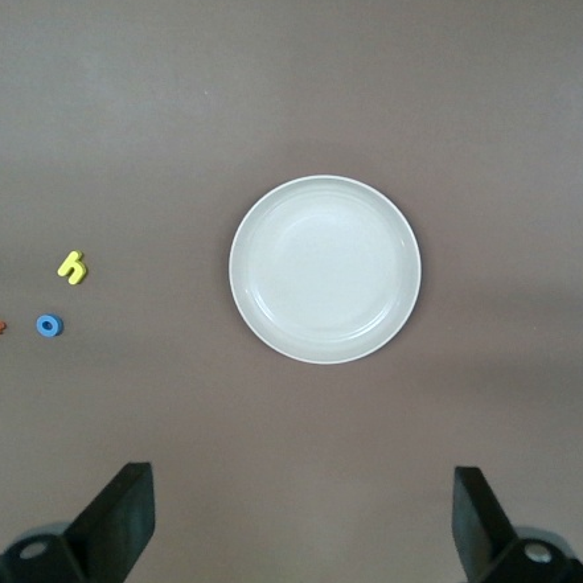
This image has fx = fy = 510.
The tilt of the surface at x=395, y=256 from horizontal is 20°.
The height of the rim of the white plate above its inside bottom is 0.02 m.
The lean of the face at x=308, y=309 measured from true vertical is 88°.
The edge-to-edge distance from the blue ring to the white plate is 0.21 m.
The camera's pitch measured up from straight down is 15°.
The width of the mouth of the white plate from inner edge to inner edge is 0.19 m.
